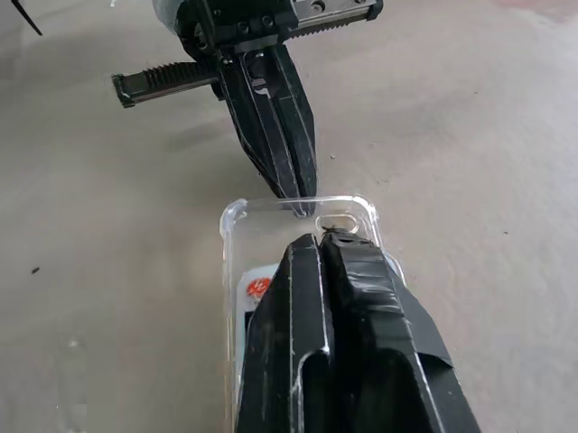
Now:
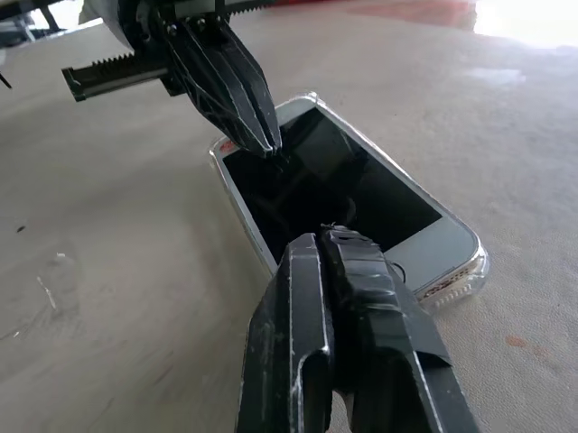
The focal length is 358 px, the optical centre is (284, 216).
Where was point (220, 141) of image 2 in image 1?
hidden
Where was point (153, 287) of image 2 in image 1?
out of view
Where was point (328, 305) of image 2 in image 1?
on the gripper
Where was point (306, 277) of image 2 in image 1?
on the gripper
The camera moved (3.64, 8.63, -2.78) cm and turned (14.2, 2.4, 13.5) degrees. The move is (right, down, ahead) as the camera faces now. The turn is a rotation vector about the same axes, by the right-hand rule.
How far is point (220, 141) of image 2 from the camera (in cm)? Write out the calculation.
In image 1: hidden, so can't triangulate
Depth by eye ≈ 14.6 cm
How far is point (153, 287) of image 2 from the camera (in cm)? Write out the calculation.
In image 1: out of view, so can't triangulate
Depth by eye ≈ 11.2 cm
